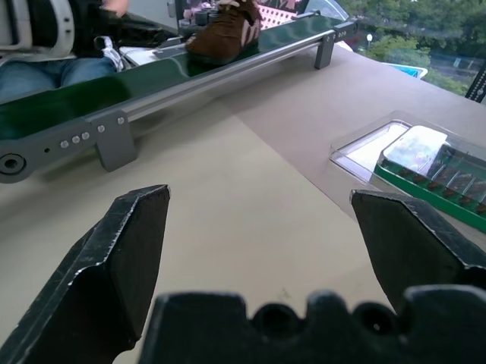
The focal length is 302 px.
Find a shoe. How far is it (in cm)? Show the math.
Position in the image: (223, 31)
Edge pixels: (211, 22), (248, 50)
Size in the image = sqrt((248 - 211)**2 + (50 - 22)**2) = 46 px
Real size ~ 6.6 cm
Depth = focal length * real size / size in the image = 302 * 6.6 / 46 = 43.3 cm
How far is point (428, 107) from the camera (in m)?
0.494
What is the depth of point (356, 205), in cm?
10.2
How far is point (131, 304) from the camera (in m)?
0.066
